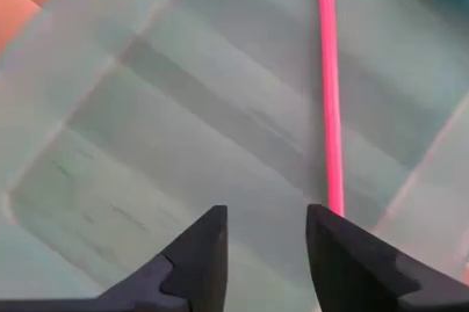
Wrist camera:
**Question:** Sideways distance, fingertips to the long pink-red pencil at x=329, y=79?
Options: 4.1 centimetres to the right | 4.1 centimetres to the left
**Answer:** 4.1 centimetres to the right

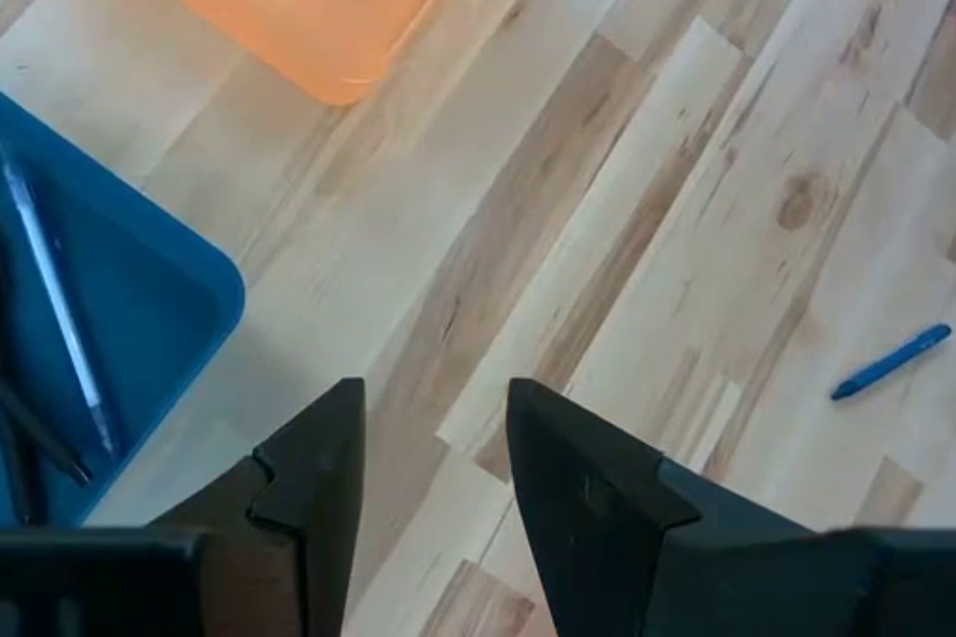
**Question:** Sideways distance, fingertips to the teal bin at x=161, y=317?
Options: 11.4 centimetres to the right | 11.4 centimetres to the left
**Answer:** 11.4 centimetres to the left

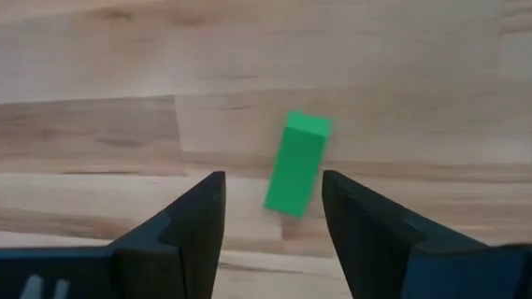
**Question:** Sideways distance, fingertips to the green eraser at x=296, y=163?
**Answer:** 1.1 centimetres to the right

